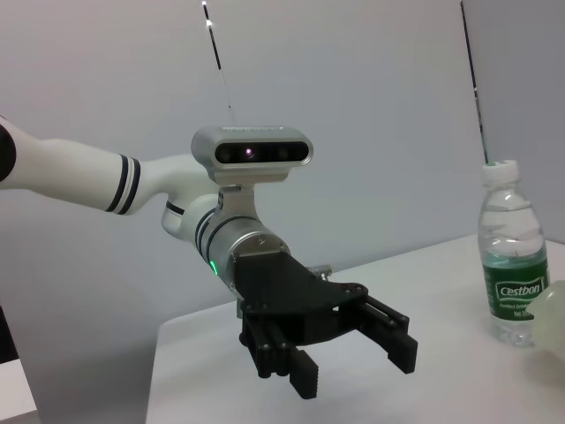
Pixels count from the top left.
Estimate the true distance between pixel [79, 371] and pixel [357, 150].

Approximately 56.4 centimetres

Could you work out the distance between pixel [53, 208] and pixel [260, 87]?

Approximately 36.2 centimetres

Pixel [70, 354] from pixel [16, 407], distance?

Approximately 32.0 centimetres

